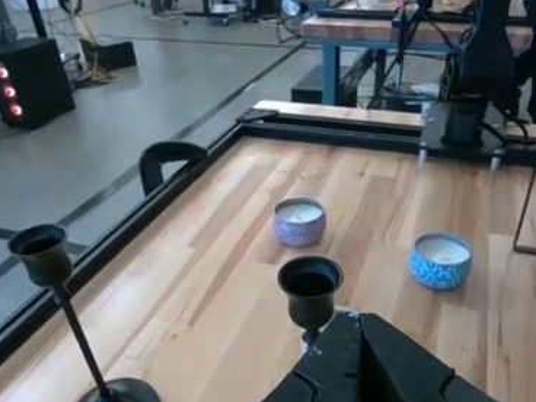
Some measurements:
Not the length, the width: how wide is the small patterned cup near (299, 211) in inches? Digits only.
2.3
